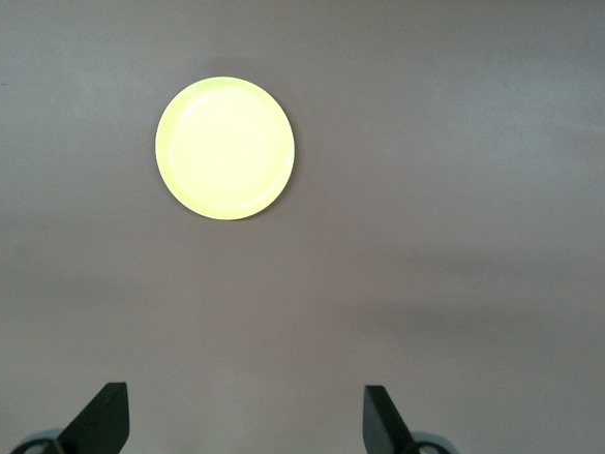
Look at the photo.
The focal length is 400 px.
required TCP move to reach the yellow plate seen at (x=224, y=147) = left 5.6 centimeters / up 15.4 centimeters / forward 40.2 centimeters
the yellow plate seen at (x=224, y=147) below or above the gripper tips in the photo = above
